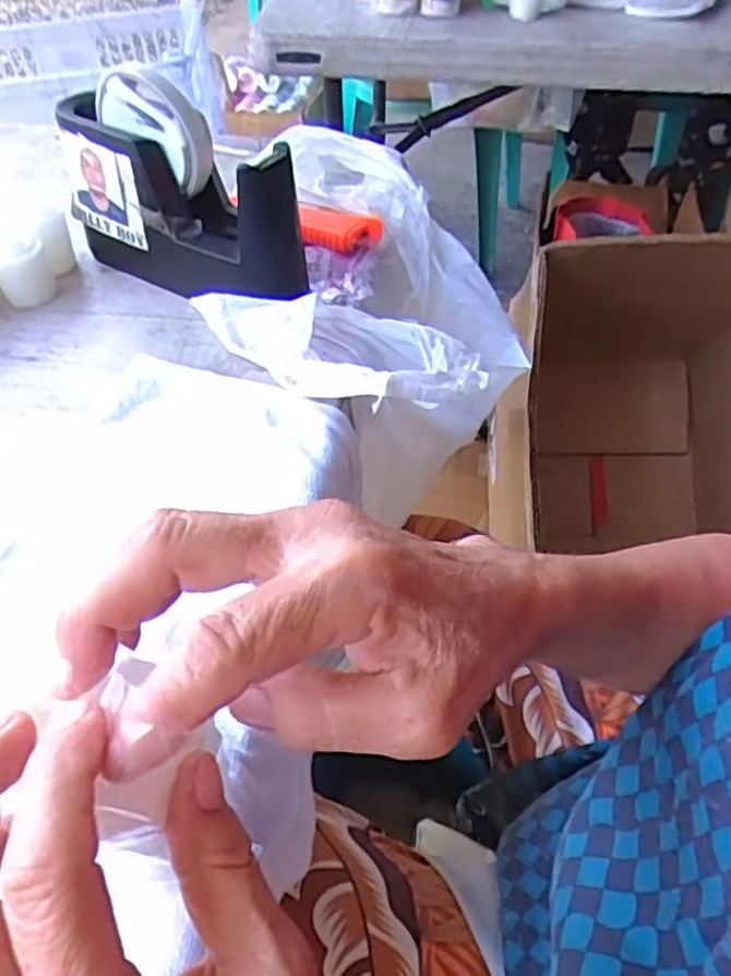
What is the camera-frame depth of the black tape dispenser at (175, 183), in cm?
49.6
